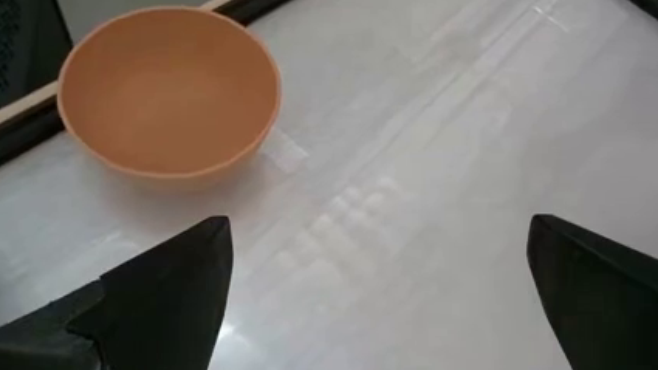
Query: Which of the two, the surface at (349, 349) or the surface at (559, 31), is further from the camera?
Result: The surface at (559, 31), it's more distant.
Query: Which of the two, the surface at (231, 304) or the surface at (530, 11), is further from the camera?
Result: The surface at (530, 11), it's more distant.
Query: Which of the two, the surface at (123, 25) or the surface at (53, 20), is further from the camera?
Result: The surface at (53, 20), it's more distant.
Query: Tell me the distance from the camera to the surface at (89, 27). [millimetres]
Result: 1267 millimeters, roughly.
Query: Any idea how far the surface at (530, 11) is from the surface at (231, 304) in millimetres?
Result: About 477 millimeters.
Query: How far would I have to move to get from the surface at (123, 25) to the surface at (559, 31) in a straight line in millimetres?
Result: Roughly 477 millimeters in a straight line.
